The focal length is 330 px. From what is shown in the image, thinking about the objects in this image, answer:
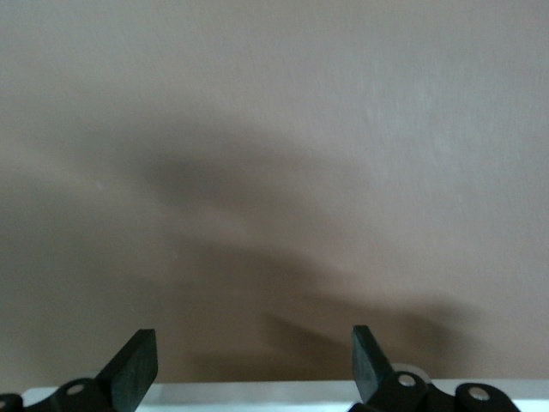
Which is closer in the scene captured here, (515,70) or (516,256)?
(515,70)

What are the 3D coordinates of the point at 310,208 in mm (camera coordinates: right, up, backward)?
(19, 1, -196)

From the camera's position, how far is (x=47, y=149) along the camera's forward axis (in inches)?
8.00

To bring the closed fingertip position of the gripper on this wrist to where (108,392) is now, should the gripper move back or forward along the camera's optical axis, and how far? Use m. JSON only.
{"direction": "back", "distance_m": 0.054}

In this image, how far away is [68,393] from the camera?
10.1 cm

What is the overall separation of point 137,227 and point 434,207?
17.9 centimetres

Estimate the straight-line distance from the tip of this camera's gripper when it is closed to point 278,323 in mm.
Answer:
54

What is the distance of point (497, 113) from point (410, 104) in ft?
0.150

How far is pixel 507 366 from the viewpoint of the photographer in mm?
207

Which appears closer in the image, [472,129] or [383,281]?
[472,129]

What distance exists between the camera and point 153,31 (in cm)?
18.1

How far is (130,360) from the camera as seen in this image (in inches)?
4.91

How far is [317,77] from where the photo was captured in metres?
0.179

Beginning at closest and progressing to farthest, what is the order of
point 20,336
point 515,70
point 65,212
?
point 515,70 < point 65,212 < point 20,336

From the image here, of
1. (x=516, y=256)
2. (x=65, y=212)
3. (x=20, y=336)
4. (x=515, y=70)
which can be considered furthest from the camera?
(x=20, y=336)

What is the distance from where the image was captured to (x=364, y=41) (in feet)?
0.566

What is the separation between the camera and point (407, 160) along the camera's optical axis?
184 millimetres

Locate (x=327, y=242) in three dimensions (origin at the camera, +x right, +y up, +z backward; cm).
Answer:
(3.0, -2.0, -19.9)

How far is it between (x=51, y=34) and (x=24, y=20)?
17mm

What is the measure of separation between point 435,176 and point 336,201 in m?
0.056

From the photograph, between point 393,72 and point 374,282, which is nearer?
point 393,72

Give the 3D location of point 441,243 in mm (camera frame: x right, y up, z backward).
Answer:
(96, -20, -193)

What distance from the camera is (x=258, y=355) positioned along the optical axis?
8.77 inches

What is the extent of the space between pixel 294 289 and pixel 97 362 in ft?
0.508

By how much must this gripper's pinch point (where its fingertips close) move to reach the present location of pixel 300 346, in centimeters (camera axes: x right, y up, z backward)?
(2.6, -2.7, -5.4)

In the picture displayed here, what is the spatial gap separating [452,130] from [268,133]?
100 mm

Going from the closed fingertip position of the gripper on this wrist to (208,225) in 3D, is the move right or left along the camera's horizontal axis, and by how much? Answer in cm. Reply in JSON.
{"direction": "left", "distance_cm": 3.2}
